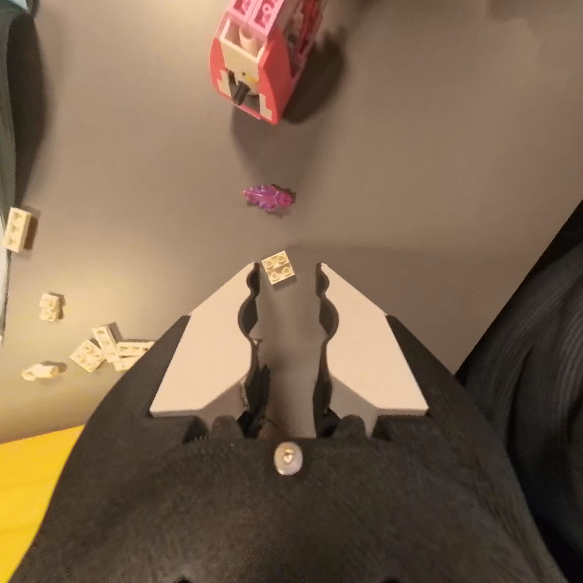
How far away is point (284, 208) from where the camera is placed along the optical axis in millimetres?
149

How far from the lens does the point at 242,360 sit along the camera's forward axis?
7.6 centimetres

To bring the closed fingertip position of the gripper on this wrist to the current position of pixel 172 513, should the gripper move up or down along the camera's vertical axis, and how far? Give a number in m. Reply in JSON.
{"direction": "down", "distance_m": 0.054}

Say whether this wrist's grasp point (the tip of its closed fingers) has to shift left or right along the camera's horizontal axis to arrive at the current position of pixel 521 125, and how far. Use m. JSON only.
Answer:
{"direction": "right", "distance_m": 0.136}

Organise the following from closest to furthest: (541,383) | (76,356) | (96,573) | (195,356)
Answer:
1. (96,573)
2. (195,356)
3. (76,356)
4. (541,383)

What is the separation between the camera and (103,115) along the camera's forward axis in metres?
0.13

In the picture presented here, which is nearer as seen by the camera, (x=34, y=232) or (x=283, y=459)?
(x=283, y=459)

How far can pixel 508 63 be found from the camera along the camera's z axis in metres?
0.14

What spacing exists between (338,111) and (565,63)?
5.16 inches

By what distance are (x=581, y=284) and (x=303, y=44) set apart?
255 millimetres

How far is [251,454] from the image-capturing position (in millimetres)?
51

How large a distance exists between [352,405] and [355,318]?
3.4 centimetres

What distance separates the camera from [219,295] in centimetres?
10.5

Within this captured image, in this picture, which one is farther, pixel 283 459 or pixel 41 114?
pixel 41 114

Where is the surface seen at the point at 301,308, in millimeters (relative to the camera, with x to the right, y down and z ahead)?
(7, 11, 164)

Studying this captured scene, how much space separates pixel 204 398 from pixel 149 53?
17.4 cm

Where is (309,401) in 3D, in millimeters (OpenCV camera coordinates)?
(13, 81, 180)

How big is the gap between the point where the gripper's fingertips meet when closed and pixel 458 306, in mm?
119

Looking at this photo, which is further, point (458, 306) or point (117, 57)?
point (458, 306)

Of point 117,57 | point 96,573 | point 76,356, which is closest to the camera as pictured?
point 96,573

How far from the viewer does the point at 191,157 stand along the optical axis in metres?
0.14

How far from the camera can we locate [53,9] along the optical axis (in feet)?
0.40

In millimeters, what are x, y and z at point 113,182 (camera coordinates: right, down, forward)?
(-103, -63, 141)

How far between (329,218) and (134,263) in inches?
4.90

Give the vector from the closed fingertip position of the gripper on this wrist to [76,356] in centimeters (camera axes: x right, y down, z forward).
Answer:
(-14.0, 5.7, 0.7)

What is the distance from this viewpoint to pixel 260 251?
0.15 metres

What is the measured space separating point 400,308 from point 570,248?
17.9cm
